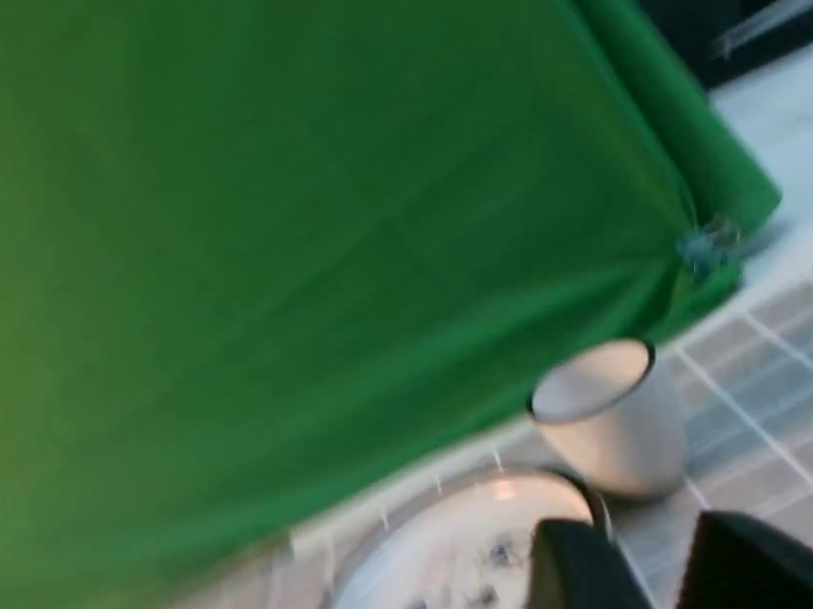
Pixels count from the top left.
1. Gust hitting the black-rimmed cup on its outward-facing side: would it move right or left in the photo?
left
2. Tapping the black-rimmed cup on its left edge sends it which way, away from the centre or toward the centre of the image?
away from the centre
